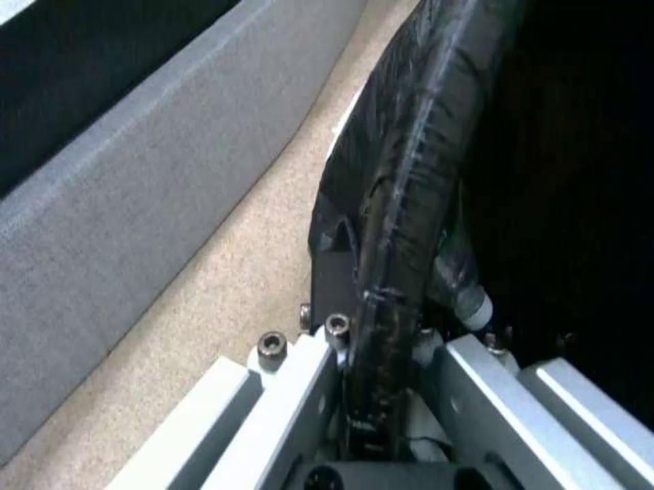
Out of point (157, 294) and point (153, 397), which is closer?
point (153, 397)

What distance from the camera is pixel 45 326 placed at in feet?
1.122

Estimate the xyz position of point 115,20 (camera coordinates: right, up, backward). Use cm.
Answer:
(-22.5, 18.0, -34.8)

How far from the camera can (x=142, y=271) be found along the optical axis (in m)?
0.419

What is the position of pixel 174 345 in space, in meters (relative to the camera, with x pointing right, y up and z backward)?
(-0.187, -0.092, -0.404)

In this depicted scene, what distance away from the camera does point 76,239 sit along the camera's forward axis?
1.130 feet

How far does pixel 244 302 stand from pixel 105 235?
0.166 metres

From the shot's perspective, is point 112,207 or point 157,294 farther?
point 157,294

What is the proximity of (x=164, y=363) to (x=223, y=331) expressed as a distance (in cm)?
7.5

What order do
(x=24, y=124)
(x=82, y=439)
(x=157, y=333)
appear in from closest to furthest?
(x=24, y=124), (x=82, y=439), (x=157, y=333)

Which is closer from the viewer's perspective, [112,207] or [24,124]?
[24,124]

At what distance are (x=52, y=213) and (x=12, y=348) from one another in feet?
0.360

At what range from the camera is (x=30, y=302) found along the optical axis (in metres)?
0.325

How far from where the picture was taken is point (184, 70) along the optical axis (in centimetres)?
40.9

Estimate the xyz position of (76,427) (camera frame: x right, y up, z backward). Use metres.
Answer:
(-0.282, -0.154, -0.368)

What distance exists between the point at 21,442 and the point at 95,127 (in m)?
0.272

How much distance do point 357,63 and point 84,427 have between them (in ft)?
2.153

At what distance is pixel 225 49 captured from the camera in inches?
17.36

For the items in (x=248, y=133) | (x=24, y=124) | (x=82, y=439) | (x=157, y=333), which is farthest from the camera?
(x=248, y=133)

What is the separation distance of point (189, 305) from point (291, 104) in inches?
12.20

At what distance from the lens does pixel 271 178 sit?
1.800 ft

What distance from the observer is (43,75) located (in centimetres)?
30.3

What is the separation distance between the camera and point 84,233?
13.72 inches
